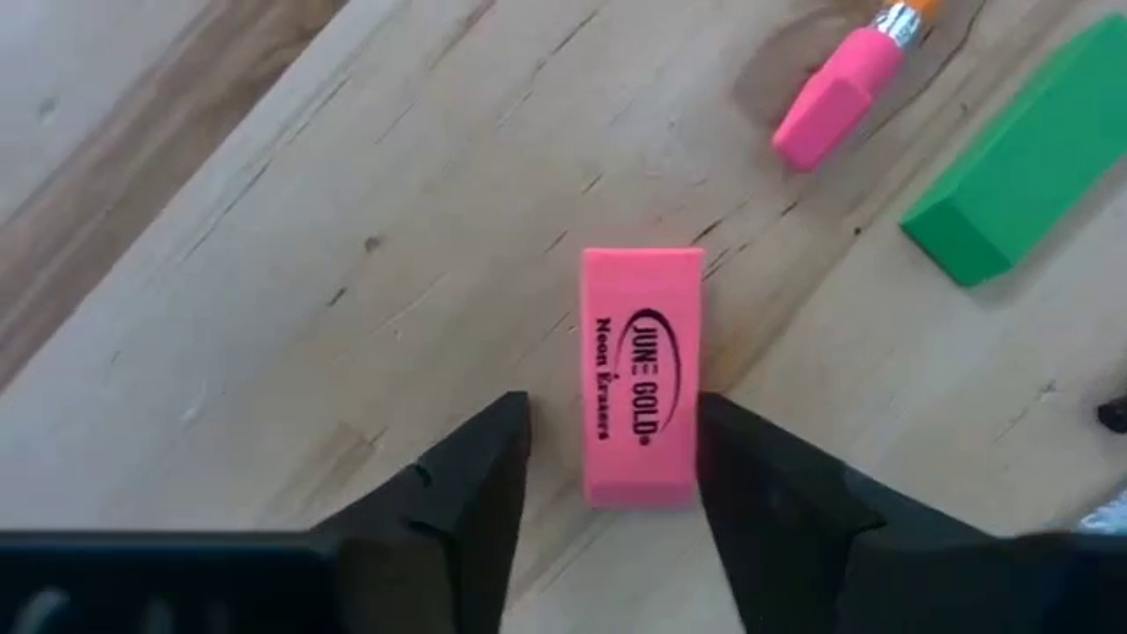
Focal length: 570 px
<question>Seen from in front of a backlit sign showing this photo, does the green eraser @ (x=1022, y=168) appear to the right or left of the pink eraser @ (x=641, y=374)?</question>
<answer>Right</answer>
<question>If you spun the picture half a turn, which of the pink eraser @ (x=641, y=374) or the green eraser @ (x=1022, y=168) would sit lower in the frame?</question>
<answer>The green eraser</answer>
<question>If the green eraser @ (x=1022, y=168) were pulled directly toward the pink eraser @ (x=641, y=374), would it move to the left or right in the image?</question>
<answer>Left</answer>
